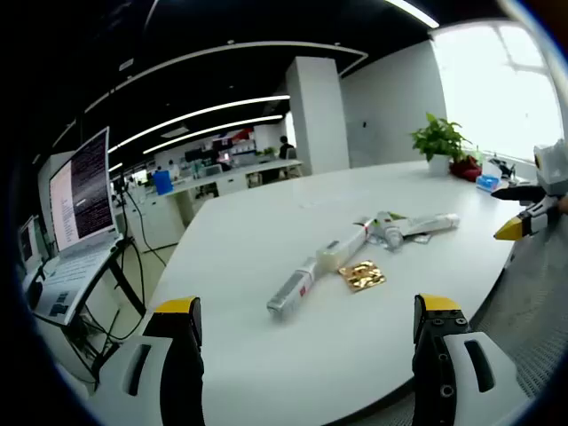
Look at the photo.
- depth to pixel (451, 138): 0.729 metres
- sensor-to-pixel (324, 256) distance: 0.307 metres
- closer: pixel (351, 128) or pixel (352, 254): Pixel (352, 254)
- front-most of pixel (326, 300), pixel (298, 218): Pixel (326, 300)
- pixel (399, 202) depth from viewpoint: 0.562 metres
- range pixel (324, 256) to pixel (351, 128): 3.528 metres
